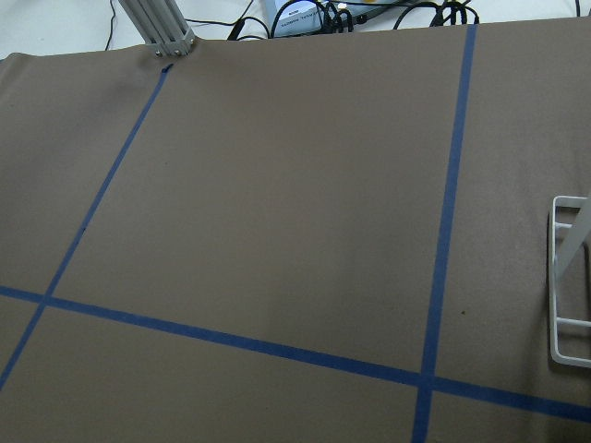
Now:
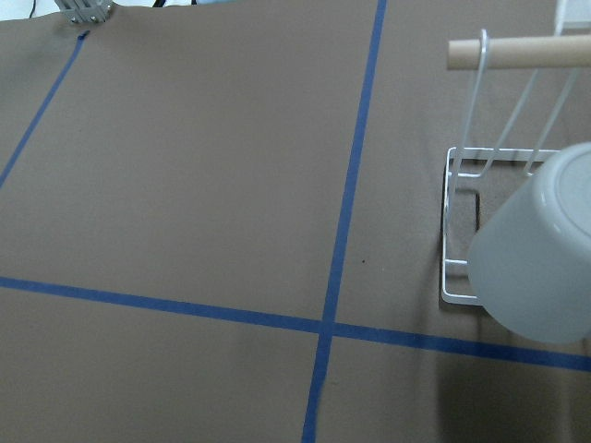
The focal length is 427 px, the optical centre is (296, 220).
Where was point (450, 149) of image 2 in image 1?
[556, 197]
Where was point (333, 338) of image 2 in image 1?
[434, 393]
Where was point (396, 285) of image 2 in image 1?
[500, 341]
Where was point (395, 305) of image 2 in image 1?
[500, 363]
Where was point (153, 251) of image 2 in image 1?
[243, 289]
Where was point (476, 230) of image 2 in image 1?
[587, 286]
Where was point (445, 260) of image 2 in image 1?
[556, 318]
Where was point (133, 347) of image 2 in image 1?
[226, 386]
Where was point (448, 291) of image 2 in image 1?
[560, 351]
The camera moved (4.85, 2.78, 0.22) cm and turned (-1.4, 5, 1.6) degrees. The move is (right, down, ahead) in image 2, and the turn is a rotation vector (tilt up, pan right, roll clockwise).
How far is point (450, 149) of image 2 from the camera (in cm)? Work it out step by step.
Match in image 1: (556, 197)
Lens distortion: small
Without the rotation = (556, 197) rotated by (1.4, -5, -1.6) degrees = (507, 181)
Shift in x = 507 - 450 = 57 px
Pixels from centre = 507 - 296 = 211 px
Depth = (focal length * move right - pixels from centre * move ahead) / shift = (427 * 4.85 - 211 * 0.22) / 57 = (2070.95 - 46.42) / 57 = 2024.53 / 57 = 35.5 cm
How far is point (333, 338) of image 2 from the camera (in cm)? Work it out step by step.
Match in image 1: (434, 393)
Lens distortion: small
Without the rotation = (434, 393) rotated by (1.4, -5, -1.6) degrees = (397, 374)
Shift in x = 397 - 333 = 64 px
Pixels from centre = 397 - 296 = 101 px
Depth = (focal length * move right - pixels from centre * move ahead) / shift = (427 * 4.85 - 101 * 0.22) / 64 = (2070.95 - 22.22) / 64 = 2048.73 / 64 = 32.0 cm
